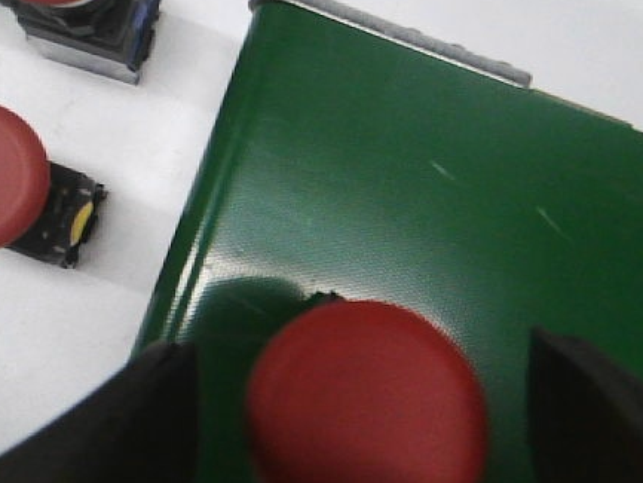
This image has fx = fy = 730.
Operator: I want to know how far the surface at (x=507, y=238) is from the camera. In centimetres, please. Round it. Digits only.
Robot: 20
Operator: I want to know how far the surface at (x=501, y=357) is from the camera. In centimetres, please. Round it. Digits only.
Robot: 19
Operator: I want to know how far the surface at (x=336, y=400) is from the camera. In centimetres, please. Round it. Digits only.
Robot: 11
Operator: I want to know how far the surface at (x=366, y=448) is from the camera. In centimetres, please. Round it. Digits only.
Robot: 11
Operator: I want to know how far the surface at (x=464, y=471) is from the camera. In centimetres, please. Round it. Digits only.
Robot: 11
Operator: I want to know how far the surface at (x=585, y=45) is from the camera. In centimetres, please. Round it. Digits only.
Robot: 28
